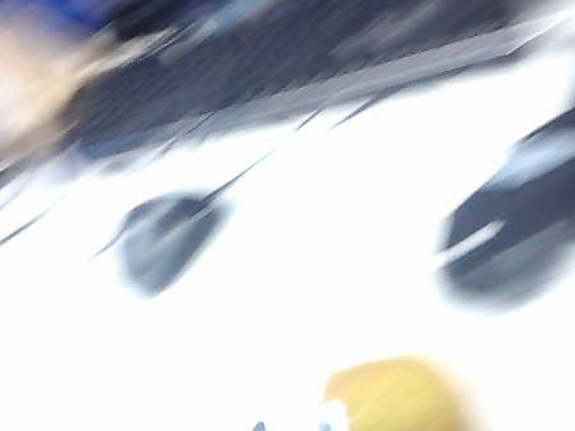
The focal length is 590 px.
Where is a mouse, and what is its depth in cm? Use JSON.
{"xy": [167, 230], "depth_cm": 36.8}
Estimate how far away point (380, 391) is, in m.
0.203
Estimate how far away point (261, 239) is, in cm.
37.6
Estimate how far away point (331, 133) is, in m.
0.439
